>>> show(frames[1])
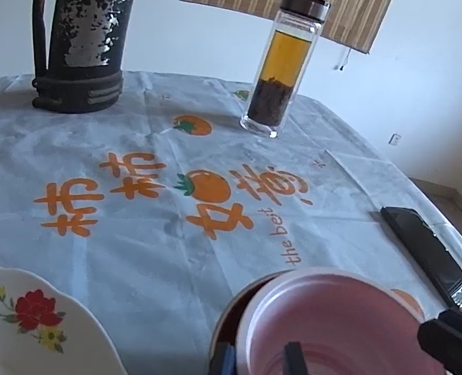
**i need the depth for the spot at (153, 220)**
~26.6 cm.

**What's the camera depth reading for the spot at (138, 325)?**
~18.3 cm.

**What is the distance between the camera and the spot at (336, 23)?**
~173.8 cm.

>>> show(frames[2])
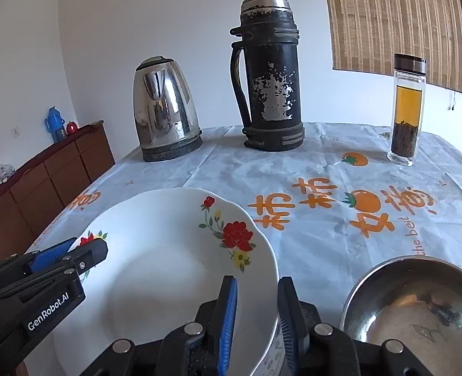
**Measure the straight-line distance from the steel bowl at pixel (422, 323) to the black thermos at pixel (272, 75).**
~43.7 cm.

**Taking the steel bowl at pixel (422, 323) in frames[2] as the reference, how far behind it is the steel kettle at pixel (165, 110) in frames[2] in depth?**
~41.2 cm.

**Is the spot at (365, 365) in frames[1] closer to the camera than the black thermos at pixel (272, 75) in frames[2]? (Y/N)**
Y.

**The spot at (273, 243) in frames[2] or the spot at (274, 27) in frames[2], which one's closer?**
The spot at (273, 243) in frames[2].

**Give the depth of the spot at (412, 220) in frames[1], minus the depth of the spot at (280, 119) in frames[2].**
-7.1 cm.

